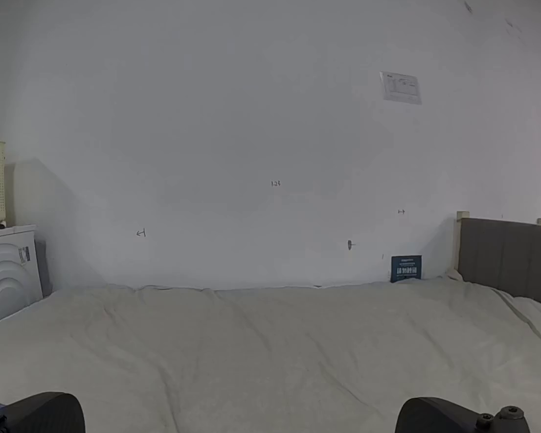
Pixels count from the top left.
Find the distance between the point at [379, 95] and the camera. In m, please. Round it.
I'd say 1.26 m.
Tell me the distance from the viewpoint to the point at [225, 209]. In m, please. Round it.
Approximately 1.23 m.
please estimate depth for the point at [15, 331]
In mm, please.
Somewhere near 556 mm.
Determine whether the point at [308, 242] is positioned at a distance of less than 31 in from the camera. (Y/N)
N
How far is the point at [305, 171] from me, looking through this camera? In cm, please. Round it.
Roughly 125 cm.
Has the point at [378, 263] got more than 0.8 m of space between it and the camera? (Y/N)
Y
